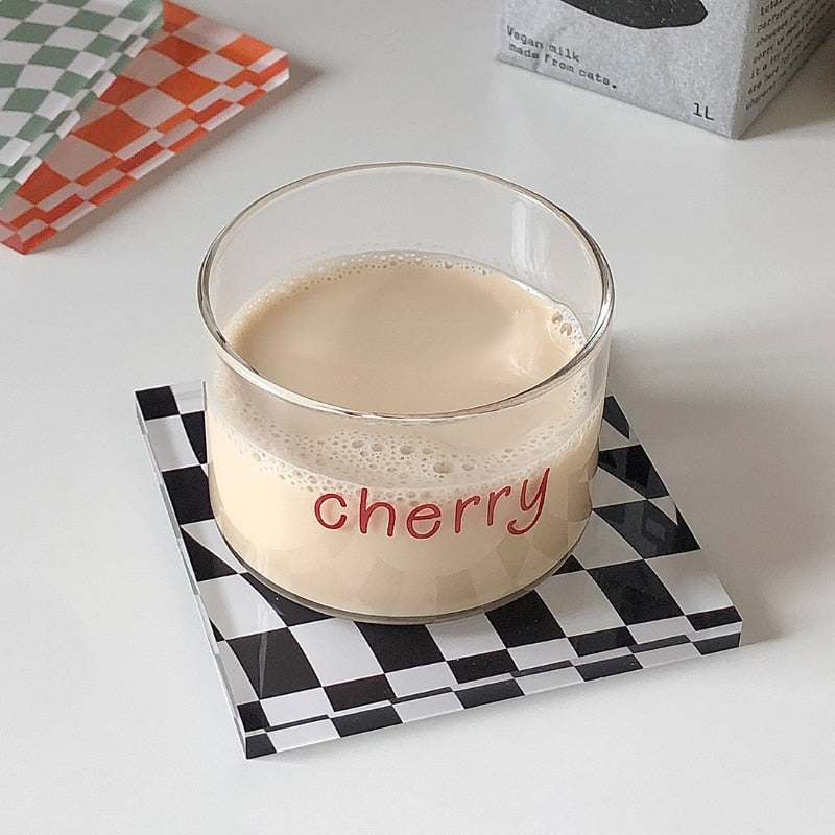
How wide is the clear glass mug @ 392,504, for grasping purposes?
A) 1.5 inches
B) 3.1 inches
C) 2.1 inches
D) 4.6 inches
B)
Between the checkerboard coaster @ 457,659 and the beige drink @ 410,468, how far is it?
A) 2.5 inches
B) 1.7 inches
B)
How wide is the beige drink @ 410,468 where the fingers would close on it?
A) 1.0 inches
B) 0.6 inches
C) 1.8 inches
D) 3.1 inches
D)
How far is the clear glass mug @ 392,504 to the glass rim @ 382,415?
0.8 inches
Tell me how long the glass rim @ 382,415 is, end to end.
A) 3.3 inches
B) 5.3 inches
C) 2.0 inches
A)
